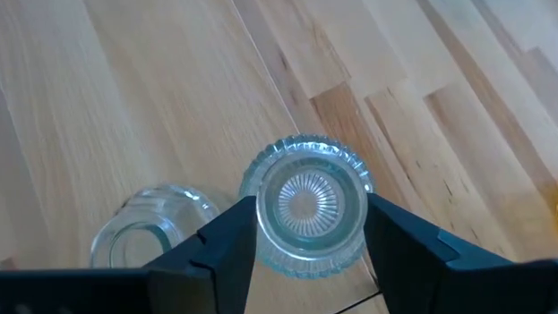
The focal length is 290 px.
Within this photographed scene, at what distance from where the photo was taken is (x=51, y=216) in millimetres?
214

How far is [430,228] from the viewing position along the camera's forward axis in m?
0.076

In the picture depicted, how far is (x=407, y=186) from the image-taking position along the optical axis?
245mm

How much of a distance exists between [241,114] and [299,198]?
0.406 feet

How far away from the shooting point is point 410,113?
255 mm

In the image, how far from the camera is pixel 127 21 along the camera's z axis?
0.773 feet

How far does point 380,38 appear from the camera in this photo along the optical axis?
268 mm

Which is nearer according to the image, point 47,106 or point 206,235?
point 206,235

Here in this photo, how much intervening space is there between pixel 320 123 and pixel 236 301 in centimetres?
20.0

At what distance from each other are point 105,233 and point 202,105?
0.116m

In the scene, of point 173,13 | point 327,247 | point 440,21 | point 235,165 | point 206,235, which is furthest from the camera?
point 440,21

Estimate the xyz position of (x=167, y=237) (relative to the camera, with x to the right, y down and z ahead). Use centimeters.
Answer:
(-7.9, 5.7, 20.6)

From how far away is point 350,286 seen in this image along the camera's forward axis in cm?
22.4

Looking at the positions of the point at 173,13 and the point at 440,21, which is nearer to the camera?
the point at 173,13

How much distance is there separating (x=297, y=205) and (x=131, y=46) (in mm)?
204

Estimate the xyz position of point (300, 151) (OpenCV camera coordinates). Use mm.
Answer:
(8, -2, 108)

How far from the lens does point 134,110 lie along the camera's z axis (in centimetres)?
22.3

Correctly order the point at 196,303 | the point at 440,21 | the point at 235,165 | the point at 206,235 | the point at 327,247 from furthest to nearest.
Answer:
the point at 440,21 → the point at 235,165 → the point at 327,247 → the point at 206,235 → the point at 196,303

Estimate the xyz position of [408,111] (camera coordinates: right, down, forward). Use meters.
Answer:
(0.114, -0.040, 0.256)

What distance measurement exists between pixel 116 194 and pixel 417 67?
0.270m

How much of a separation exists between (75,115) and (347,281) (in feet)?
0.802

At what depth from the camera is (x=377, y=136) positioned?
0.832 feet

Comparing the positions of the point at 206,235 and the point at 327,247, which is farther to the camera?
the point at 327,247
